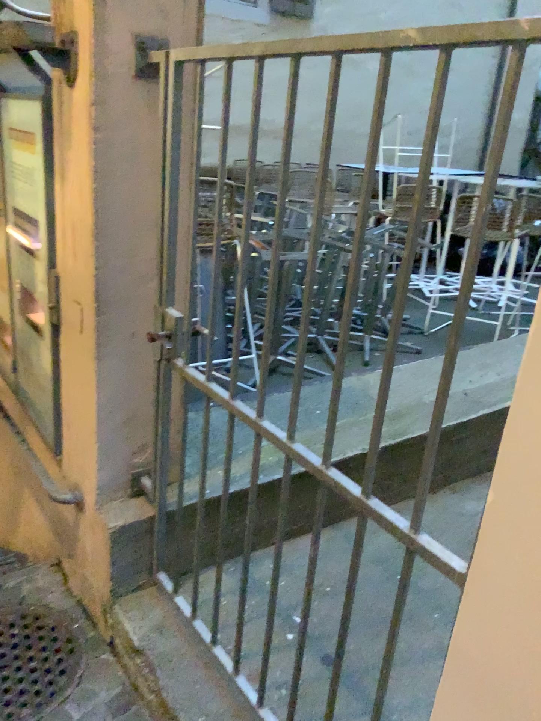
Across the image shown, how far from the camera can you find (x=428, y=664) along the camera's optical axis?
76.5 inches

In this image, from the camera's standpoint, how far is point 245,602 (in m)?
2.04

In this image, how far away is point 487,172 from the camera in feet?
2.82

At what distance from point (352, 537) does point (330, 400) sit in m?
0.32

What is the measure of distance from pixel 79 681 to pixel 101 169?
1.66 m

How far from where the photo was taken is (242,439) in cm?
239

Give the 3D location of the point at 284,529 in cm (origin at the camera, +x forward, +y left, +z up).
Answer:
(226, -6, -67)

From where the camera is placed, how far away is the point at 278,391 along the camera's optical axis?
121 inches

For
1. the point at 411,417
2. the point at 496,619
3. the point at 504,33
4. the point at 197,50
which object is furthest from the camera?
the point at 411,417

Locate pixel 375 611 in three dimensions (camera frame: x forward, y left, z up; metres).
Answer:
(2.15, -0.38, -0.93)

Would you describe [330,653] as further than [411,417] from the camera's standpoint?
No

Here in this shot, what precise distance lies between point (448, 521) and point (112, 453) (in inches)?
60.2

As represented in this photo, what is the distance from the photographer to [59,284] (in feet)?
6.87

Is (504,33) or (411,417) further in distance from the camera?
(411,417)

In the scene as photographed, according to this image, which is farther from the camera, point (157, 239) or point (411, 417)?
point (411, 417)

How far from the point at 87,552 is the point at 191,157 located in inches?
56.6

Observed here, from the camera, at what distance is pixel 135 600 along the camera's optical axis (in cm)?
208

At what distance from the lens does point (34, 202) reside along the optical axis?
8.08 feet

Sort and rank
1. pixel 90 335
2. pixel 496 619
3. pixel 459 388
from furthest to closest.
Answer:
1. pixel 459 388
2. pixel 90 335
3. pixel 496 619

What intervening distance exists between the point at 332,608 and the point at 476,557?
1454 millimetres

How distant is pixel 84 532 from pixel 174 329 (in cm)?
86

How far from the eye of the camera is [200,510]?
221 centimetres

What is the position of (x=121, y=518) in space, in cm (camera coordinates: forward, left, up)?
(209, 52, -58)
